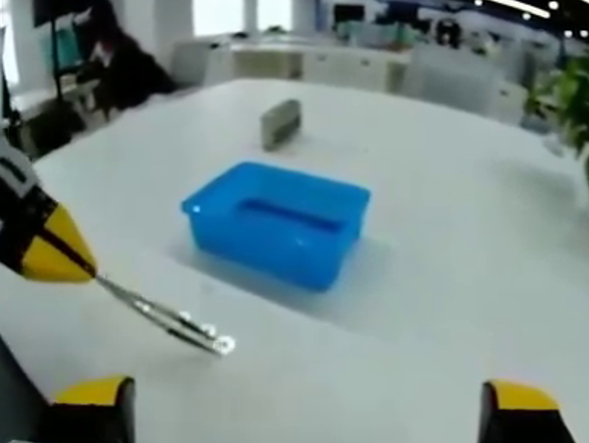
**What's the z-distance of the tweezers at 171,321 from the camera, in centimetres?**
Somewhere near 25.9 centimetres.

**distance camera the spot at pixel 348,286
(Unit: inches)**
Roughly 11.9 inches.

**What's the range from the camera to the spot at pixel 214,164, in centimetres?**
Estimated at 52.4 centimetres.

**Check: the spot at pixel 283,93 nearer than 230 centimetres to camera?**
Yep.

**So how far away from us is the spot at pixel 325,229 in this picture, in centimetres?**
That's 37.2 centimetres.

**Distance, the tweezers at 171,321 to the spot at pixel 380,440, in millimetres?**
About 193 millimetres apart.

